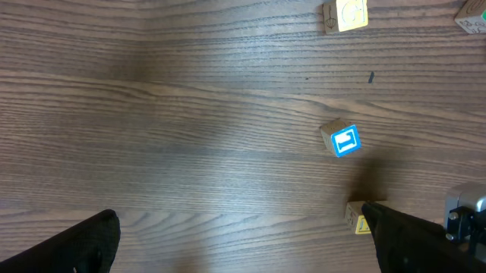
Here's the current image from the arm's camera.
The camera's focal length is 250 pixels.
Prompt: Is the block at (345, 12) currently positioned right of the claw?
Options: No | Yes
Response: Yes

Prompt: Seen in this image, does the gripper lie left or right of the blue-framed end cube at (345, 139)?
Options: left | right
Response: left

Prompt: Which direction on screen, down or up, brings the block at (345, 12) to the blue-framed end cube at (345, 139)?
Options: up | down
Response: down

